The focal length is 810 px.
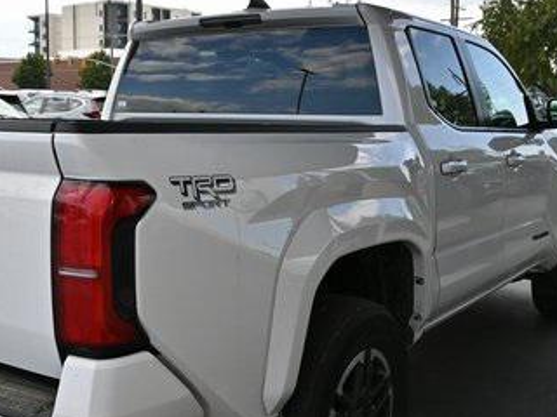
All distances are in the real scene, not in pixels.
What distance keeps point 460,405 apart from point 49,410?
111 inches

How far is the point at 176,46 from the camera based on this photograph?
4087 millimetres

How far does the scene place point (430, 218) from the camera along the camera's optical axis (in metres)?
3.52

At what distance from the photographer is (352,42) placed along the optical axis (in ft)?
12.1

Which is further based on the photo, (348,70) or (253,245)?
(348,70)

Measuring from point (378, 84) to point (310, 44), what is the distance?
0.40m

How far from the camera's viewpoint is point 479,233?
412cm

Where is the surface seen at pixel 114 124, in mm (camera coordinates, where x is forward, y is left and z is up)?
(1974, 409, 210)

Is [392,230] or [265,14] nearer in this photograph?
[392,230]

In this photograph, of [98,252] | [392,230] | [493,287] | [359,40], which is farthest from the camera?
[493,287]

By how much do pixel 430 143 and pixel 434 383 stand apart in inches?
66.2

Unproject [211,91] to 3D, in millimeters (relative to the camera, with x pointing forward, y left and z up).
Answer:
(3942, 330, 576)

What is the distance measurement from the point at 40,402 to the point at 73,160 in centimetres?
66

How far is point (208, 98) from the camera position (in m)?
3.95

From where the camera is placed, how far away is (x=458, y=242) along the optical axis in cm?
388

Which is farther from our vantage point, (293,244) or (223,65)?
(223,65)

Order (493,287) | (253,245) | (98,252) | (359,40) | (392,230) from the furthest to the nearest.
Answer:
(493,287) → (359,40) → (392,230) → (253,245) → (98,252)

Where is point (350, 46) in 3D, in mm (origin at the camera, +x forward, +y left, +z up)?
(3690, -320, 734)

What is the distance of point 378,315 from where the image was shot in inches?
116

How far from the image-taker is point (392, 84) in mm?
3559

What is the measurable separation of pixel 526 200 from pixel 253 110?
5.98ft

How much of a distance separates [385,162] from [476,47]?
1.86m

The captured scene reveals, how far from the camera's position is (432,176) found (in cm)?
356
